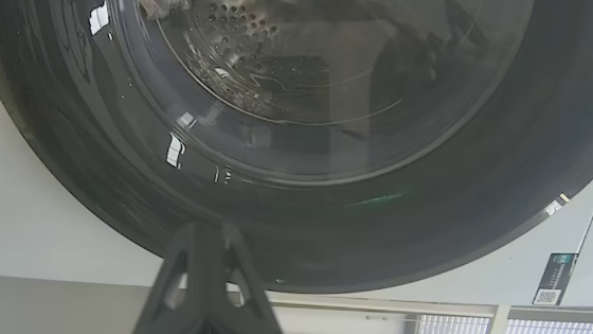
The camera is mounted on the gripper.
The surface at (148, 246) lies at roughly 17 inches from the camera.
The z-distance from the camera to the surface at (189, 83) is 15 inches.
The surface at (267, 22) and the surface at (556, 15) are 7 inches apart.
The surface at (212, 212) and the surface at (189, 83) are 4 inches apart.
